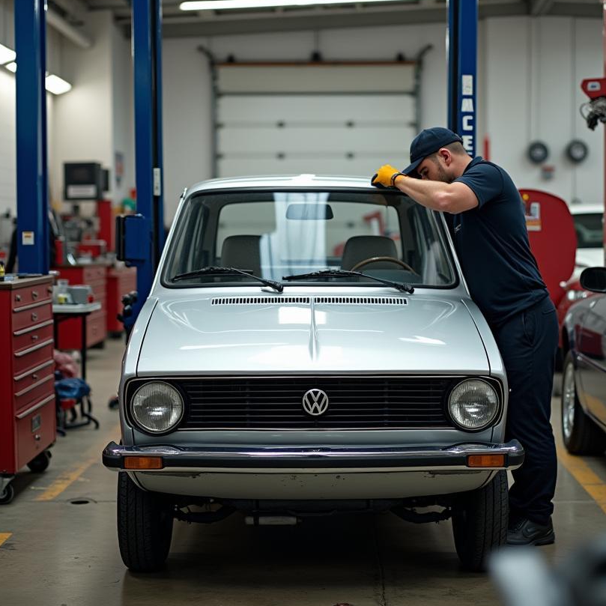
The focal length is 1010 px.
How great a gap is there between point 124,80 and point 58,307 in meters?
12.1

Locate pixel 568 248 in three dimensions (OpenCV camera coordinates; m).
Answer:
(2.34, -0.48, 8.87)

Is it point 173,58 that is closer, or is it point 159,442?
point 159,442

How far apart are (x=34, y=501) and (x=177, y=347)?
2.10 metres

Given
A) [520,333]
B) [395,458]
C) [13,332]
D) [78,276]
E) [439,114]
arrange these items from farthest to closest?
[439,114], [78,276], [13,332], [520,333], [395,458]

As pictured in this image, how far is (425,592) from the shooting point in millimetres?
3967

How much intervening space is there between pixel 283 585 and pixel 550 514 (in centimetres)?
132

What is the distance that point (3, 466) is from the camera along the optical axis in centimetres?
529

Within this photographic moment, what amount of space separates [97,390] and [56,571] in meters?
5.51

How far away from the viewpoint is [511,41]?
19830mm

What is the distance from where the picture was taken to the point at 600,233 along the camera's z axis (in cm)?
1080

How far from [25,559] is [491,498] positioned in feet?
6.76

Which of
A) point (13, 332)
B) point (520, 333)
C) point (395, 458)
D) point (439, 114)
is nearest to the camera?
point (395, 458)

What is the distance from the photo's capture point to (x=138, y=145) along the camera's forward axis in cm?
573

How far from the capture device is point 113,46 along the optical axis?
1795 centimetres

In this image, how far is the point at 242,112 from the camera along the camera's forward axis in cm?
1975

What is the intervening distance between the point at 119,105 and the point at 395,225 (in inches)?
559

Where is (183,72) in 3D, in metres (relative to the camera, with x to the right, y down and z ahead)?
(-2.37, -4.56, 20.00)

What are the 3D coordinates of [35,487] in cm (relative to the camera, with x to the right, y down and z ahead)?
(-155, 106, 587)

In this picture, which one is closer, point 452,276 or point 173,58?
point 452,276

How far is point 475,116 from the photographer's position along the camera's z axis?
18.8 feet

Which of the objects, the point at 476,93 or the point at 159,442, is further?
the point at 476,93

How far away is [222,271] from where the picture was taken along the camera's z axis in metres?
4.63
